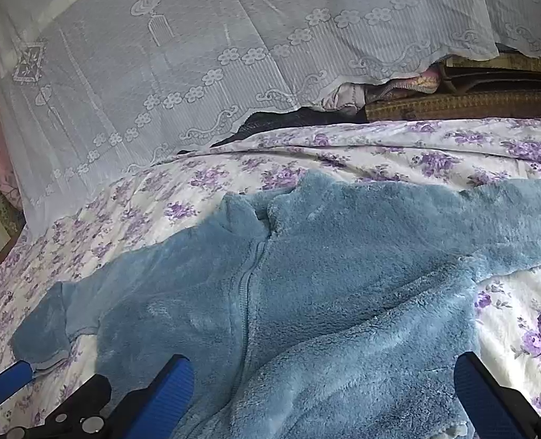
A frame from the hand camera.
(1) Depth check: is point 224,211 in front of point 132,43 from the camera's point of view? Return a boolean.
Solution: True
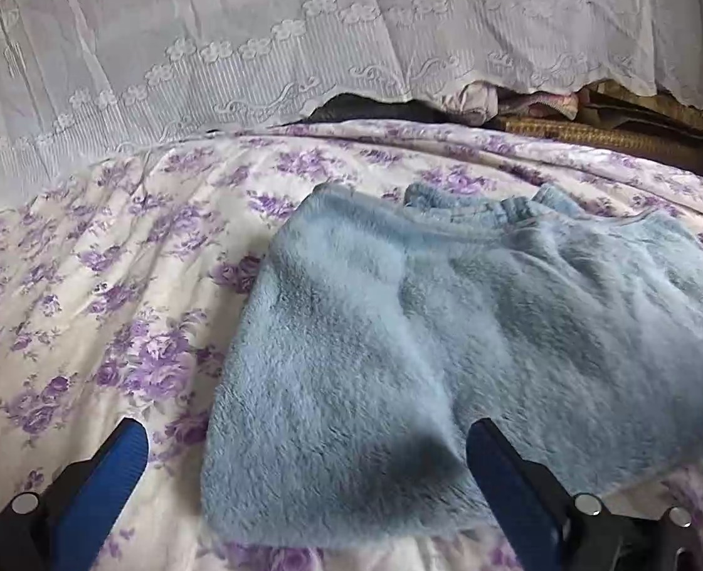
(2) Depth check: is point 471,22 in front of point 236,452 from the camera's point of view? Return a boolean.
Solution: False
